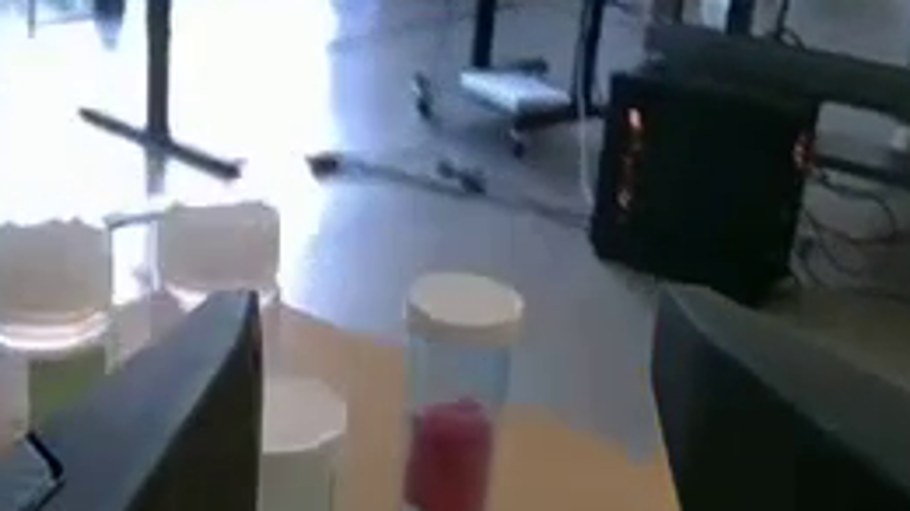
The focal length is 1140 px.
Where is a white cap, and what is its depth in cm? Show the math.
Location: (467, 309)
Endpoints: (407, 309), (523, 309)
Size in pixels = 523 - 407 = 116 px
Actual size ≈ 2.6 cm
Depth = focal length × actual size / size in pixels = 1140 × 2.6 / 116 = 25.6 cm
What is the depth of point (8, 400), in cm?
31.7
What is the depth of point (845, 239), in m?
3.018
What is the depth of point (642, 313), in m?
2.627
